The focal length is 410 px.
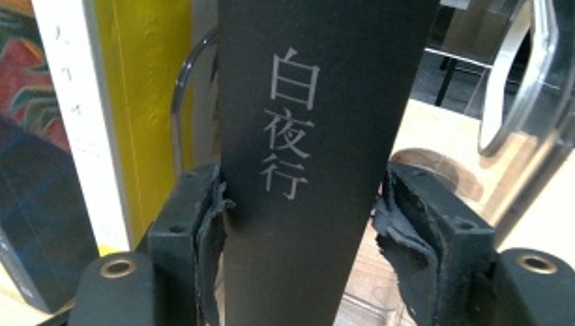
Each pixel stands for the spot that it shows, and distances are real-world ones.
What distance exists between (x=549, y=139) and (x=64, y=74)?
0.108 meters

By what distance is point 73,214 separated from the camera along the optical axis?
0.526 ft

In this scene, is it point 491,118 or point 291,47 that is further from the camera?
point 491,118

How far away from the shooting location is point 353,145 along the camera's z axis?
73mm

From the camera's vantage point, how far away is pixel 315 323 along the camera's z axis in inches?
4.34

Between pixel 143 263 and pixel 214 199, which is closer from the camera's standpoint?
pixel 143 263

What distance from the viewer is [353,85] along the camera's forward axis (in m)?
0.066

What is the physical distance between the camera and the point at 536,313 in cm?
5.5

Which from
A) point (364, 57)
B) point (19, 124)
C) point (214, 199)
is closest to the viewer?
point (364, 57)

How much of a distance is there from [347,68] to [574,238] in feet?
0.778

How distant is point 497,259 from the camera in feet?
0.221

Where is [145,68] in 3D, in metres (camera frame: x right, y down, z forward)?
(-0.040, -0.026, 0.112)

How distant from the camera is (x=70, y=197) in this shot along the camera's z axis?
15.6cm

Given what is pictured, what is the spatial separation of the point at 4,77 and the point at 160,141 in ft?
0.162

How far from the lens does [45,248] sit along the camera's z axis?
0.154 m

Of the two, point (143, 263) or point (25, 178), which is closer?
point (143, 263)

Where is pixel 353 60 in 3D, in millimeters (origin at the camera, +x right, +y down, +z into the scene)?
(10, -16, 63)

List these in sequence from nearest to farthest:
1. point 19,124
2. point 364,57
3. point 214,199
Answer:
point 364,57
point 214,199
point 19,124

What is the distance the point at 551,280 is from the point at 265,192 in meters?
0.050

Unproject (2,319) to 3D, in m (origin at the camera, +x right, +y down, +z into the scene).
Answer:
(-0.120, 0.066, 0.165)

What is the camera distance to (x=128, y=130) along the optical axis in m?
0.115

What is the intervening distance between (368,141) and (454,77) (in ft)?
5.977

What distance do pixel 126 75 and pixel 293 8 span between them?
6.3cm
